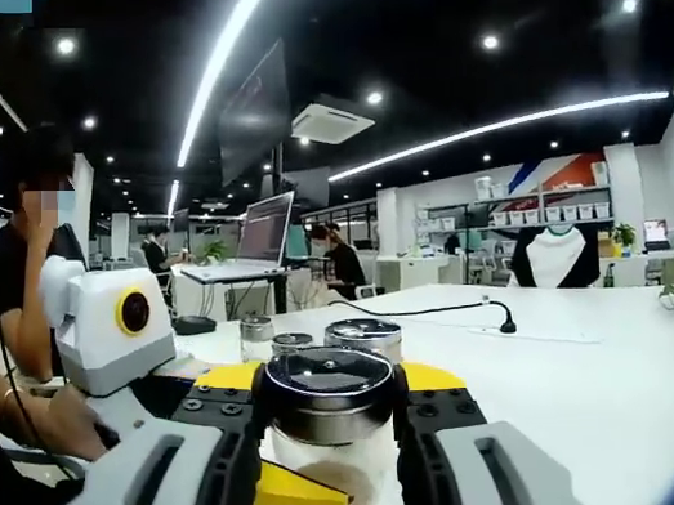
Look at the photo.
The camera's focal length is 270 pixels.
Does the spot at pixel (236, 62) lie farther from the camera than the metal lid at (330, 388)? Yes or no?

Yes

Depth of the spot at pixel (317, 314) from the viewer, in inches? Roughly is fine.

About 29 inches

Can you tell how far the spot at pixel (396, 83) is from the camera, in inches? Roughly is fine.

About 107 inches

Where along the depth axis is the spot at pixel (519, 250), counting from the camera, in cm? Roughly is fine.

About 107 centimetres

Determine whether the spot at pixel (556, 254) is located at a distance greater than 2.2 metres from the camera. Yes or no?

No

